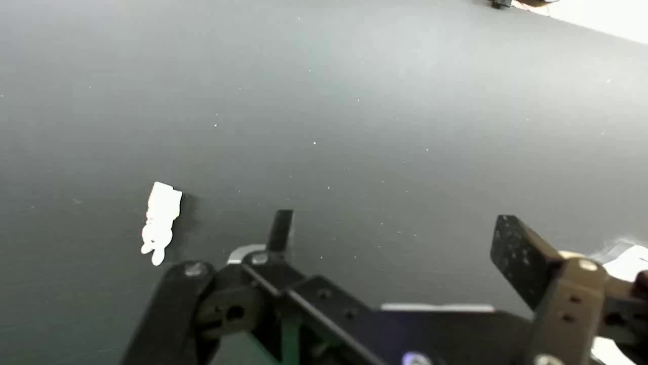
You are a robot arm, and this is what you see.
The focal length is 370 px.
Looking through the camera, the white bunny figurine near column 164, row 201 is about 44.6 centimetres away.
